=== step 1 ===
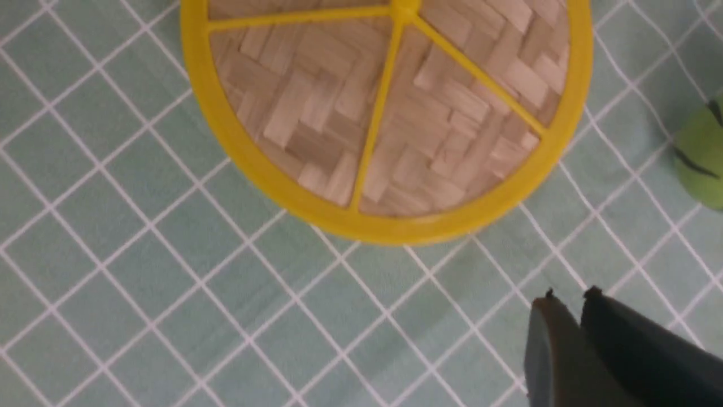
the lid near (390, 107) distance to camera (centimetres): 27.6
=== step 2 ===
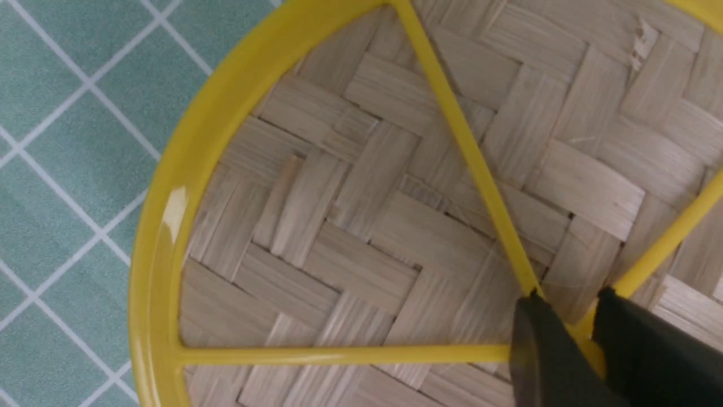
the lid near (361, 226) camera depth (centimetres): 19.2
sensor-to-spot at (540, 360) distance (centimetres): 9.4
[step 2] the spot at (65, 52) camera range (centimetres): 18.7
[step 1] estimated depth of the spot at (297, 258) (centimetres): 32.5
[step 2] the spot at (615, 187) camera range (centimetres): 18.6
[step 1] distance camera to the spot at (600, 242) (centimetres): 35.4
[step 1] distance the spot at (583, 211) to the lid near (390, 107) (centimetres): 16.7
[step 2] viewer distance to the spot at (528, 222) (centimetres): 18.8
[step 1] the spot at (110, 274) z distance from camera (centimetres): 31.0
